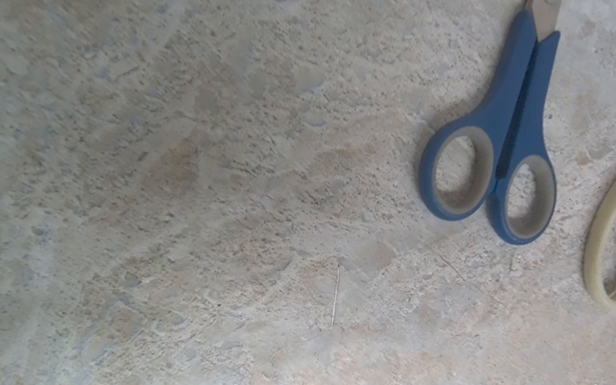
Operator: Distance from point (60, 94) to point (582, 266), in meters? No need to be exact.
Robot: 0.21 meters
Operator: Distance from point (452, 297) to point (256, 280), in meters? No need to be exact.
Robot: 0.08 meters
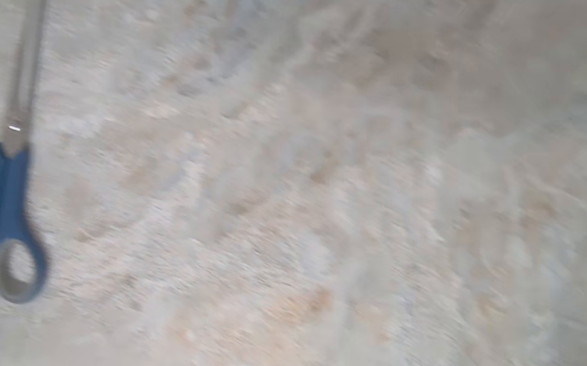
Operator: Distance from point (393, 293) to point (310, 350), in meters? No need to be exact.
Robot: 0.05 meters
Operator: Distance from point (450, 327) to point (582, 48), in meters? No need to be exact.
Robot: 0.13 meters
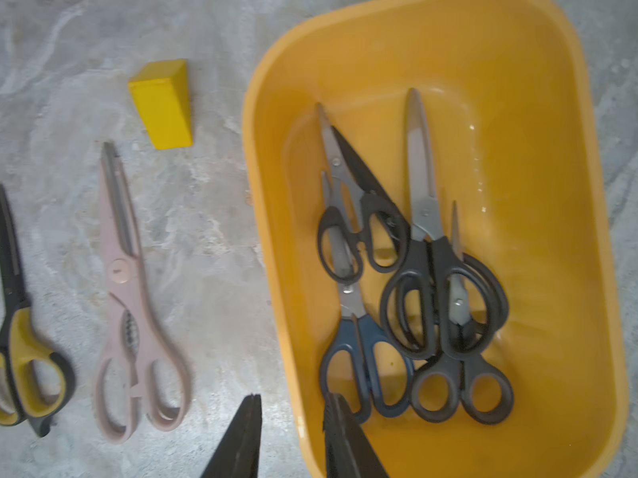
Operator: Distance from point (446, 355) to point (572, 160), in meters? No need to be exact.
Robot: 0.12 meters
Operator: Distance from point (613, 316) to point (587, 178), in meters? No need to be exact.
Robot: 0.06 meters
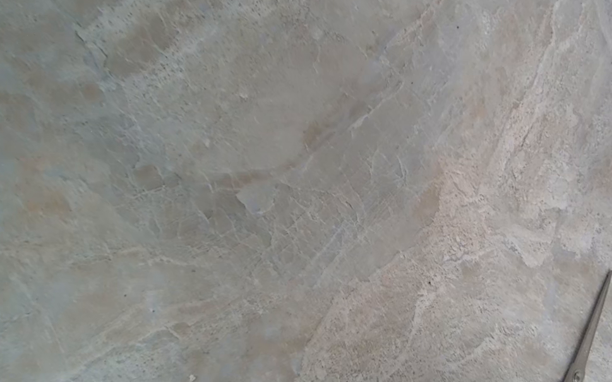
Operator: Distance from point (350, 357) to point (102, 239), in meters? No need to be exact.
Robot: 0.12 meters
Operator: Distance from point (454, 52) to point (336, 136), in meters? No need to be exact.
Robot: 0.10 meters
